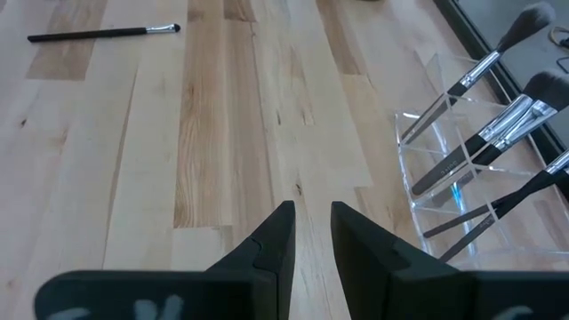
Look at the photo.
direct distance the spot at pixel x=90, y=107–the spot at pixel x=526, y=246 (m) = 0.42
3D distance between the spot at pixel x=236, y=258 and the spot at pixel x=517, y=243 (m) = 0.31
more distant of the spot at pixel x=299, y=260 / the spot at pixel x=526, y=246 = spot at pixel x=526, y=246
lens-to-spot at pixel x=517, y=243 distance (m) = 0.27
the spot at pixel x=299, y=260–the spot at pixel x=15, y=87 distance (m) = 0.28
distance camera to the spot at pixel x=90, y=107 (m) = 0.25
the spot at pixel x=236, y=258 distance from viewpoint (m) = 0.06
